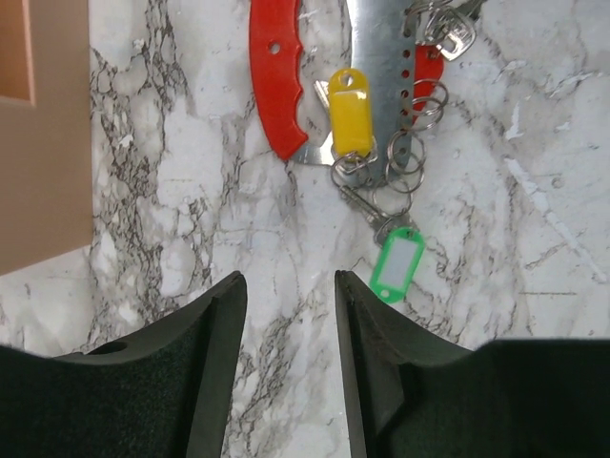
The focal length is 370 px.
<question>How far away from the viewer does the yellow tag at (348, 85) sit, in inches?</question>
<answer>Around 7.9 in.</answer>
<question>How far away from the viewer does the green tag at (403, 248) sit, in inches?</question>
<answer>Around 8.6 in.</answer>
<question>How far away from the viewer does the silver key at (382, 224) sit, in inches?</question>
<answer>Around 8.6 in.</answer>
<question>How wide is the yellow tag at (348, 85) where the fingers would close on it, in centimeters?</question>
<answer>My estimate is 2.2 cm.</answer>
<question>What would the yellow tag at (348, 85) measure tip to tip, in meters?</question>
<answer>About 0.044 m, I think.</answer>
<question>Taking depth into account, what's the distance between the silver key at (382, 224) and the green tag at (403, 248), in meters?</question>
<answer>The distance is about 0.019 m.</answer>
